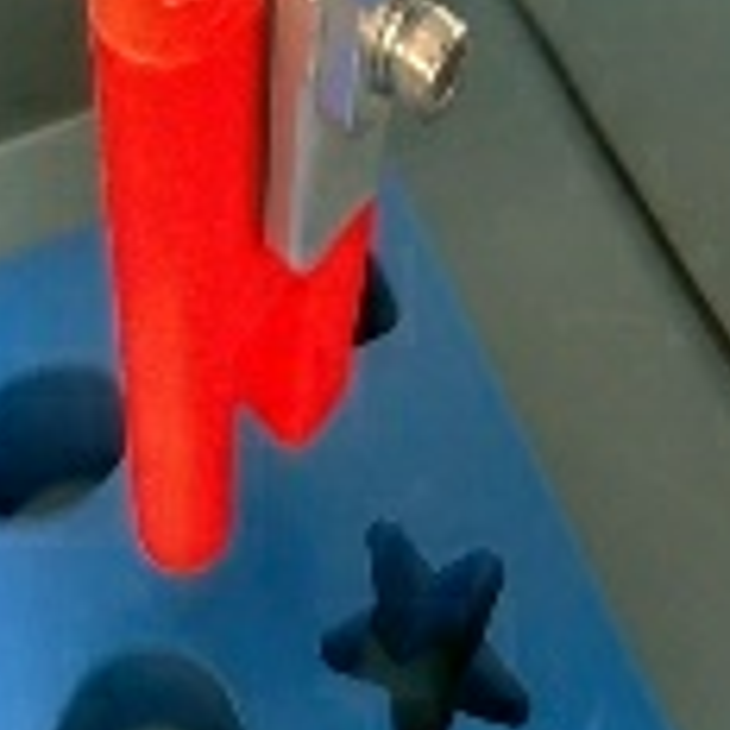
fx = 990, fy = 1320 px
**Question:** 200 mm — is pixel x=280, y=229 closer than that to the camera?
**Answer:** yes

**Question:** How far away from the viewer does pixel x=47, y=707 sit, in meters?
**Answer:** 0.204

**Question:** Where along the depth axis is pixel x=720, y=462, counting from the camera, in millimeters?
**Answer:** 318

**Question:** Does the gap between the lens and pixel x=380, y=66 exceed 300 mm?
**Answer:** no

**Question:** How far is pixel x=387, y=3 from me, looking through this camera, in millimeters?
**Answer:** 111

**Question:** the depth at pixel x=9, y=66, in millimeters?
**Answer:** 314

